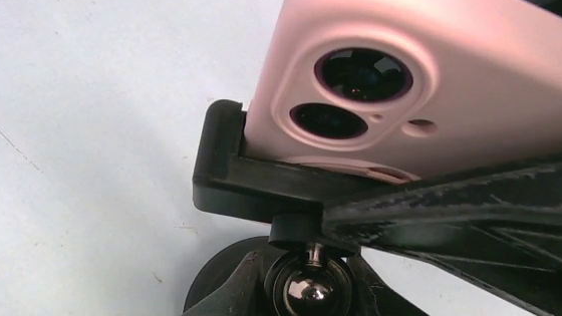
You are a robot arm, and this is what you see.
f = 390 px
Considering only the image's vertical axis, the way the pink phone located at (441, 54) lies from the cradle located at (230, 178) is up.
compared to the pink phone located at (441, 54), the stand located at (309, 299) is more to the left in this shot.
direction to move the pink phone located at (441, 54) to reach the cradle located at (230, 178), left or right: left
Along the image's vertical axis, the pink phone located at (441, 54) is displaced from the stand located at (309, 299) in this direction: up.
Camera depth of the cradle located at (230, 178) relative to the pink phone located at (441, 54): farther.
